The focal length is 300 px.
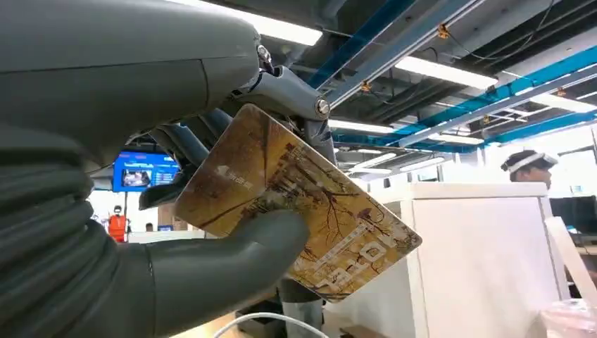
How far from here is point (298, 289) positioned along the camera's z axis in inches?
20.20

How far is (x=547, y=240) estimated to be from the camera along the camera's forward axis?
319 mm

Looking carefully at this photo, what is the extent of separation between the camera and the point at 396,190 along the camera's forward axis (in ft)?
0.914

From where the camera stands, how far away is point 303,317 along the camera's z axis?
50.7 cm
